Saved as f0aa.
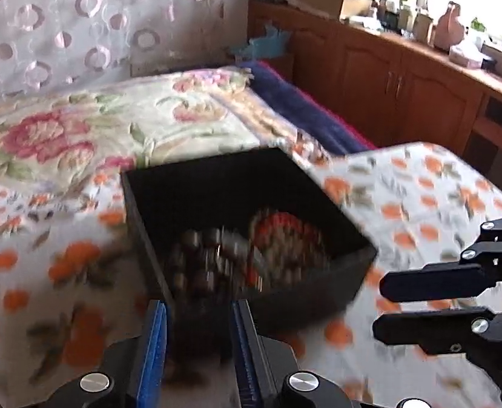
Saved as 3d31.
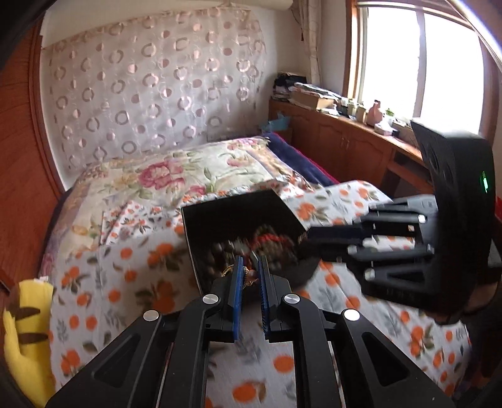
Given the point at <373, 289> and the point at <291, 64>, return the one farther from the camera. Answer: the point at <291, 64>
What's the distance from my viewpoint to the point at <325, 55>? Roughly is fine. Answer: around 1431mm
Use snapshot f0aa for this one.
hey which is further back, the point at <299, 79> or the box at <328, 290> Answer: the point at <299, 79>
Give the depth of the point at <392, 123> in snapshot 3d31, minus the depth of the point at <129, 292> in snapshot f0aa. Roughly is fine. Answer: 929mm
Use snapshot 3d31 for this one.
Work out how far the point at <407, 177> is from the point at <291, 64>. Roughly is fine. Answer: around 1808mm
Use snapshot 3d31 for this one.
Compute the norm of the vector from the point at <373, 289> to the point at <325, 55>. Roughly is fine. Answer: around 2312mm
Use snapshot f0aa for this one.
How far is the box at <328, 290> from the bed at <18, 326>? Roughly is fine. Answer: around 195mm
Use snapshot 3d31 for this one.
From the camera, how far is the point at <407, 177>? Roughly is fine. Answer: around 925mm
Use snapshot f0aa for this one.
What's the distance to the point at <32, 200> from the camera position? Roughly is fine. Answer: around 697mm
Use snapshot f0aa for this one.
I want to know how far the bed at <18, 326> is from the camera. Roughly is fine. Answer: around 196mm
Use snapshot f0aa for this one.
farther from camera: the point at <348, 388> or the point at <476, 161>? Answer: the point at <476, 161>
